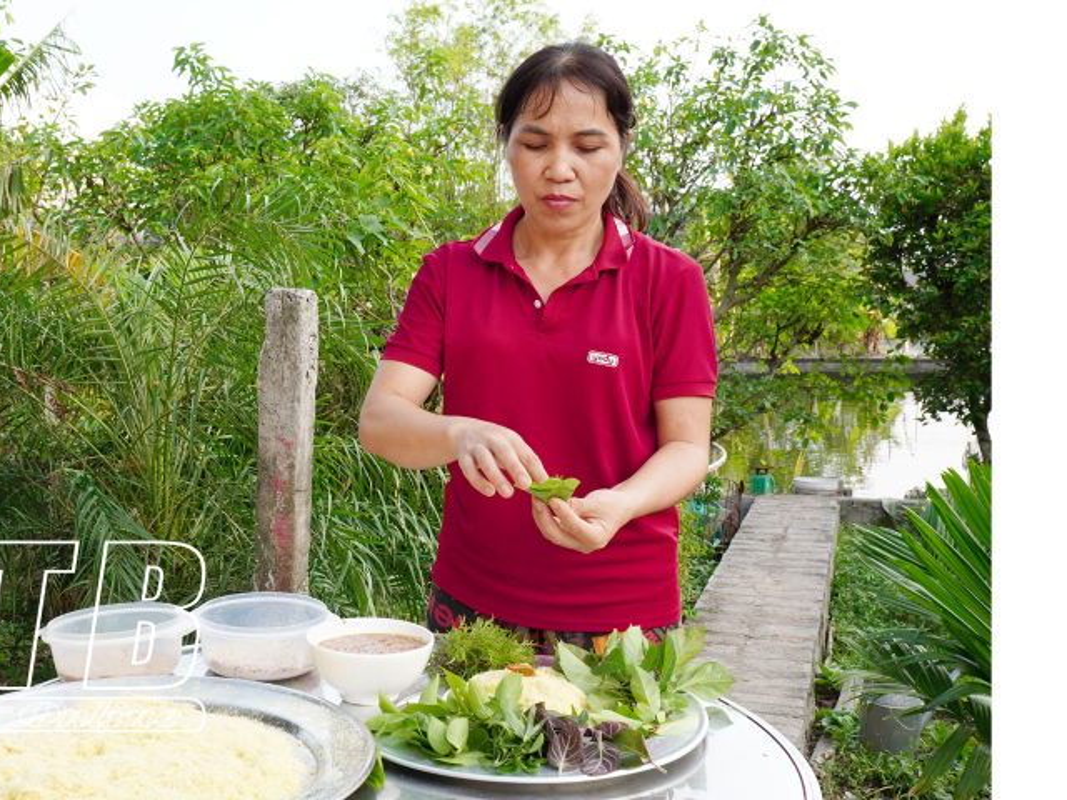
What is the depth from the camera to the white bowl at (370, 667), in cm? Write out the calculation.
Edge pixels: (306, 639), (433, 639)
True size across the view: about 15.8 cm
Size in pixels = 433 - 306 = 127 px
Focal length: about 950 px
Depth = focal length * true size / size in pixels = 950 * 15.8 / 127 = 118.2 cm
